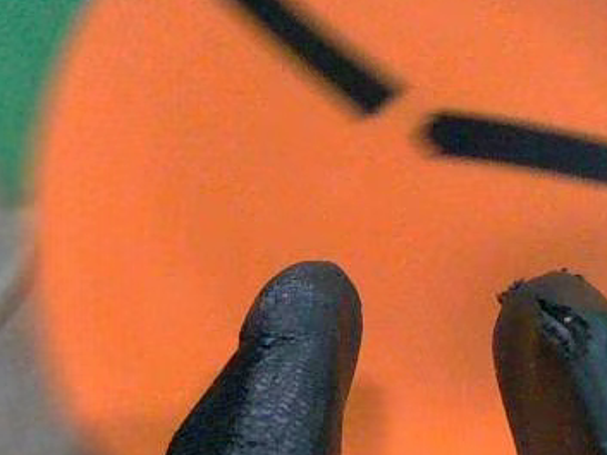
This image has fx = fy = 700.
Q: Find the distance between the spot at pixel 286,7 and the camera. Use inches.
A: 9 inches
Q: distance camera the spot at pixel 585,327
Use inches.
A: 3 inches
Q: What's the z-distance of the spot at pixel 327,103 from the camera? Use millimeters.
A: 221 millimeters
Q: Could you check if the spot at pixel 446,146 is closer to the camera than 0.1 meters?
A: no
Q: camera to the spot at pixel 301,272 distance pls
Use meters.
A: 0.09 meters
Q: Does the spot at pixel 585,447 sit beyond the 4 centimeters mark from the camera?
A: yes
